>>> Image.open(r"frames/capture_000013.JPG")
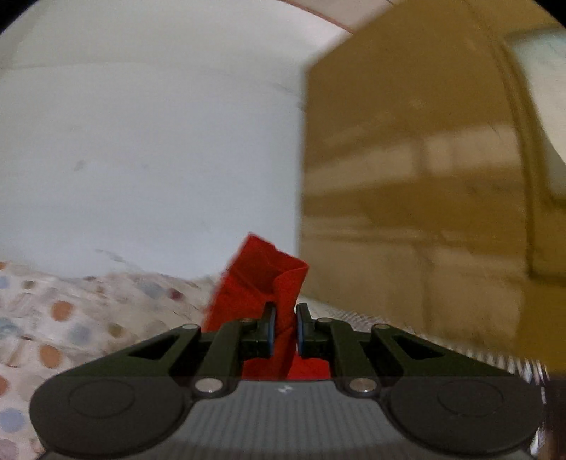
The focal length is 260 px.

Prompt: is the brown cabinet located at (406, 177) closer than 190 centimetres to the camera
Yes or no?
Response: Yes

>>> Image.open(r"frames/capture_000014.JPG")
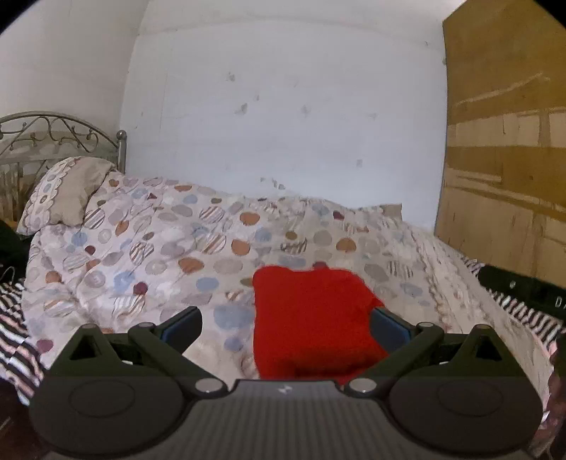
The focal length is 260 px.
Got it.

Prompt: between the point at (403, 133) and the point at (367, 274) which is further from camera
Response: point at (403, 133)

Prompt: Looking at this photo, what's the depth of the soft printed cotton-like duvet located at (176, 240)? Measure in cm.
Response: 58.9

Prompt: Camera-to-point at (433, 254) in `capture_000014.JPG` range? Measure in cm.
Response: 70.8

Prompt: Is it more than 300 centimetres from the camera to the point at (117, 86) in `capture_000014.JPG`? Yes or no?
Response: No

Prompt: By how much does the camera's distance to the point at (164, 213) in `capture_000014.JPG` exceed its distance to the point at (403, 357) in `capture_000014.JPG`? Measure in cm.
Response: 60.9

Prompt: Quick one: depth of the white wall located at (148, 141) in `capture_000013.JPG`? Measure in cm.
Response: 118.3

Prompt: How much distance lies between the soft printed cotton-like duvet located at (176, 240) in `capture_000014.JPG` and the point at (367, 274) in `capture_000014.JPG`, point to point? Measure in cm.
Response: 45.7

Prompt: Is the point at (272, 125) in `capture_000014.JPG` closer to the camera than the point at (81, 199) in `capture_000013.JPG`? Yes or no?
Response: No

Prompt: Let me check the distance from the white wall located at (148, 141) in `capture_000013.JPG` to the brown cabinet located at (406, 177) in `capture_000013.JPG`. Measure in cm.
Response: 126.3

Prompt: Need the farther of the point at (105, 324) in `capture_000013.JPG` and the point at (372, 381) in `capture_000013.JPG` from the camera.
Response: point at (105, 324) in `capture_000013.JPG`

